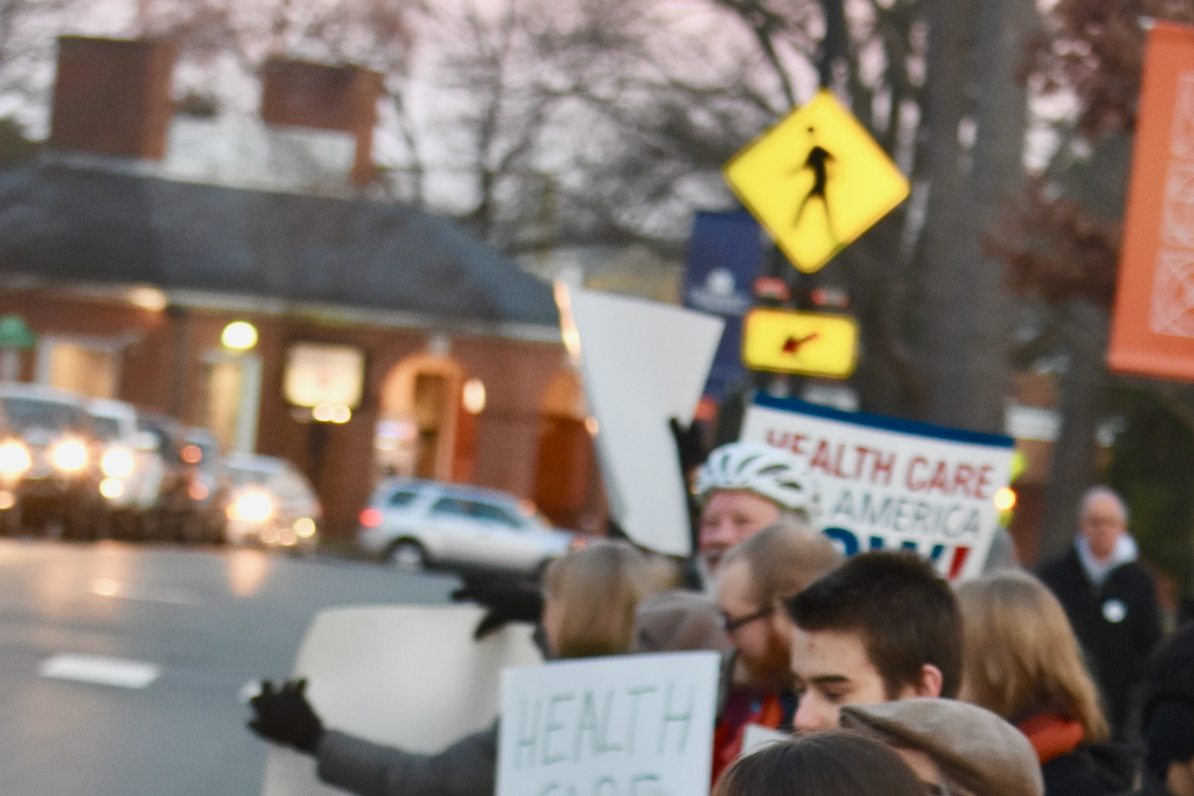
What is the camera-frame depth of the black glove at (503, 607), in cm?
1470.0
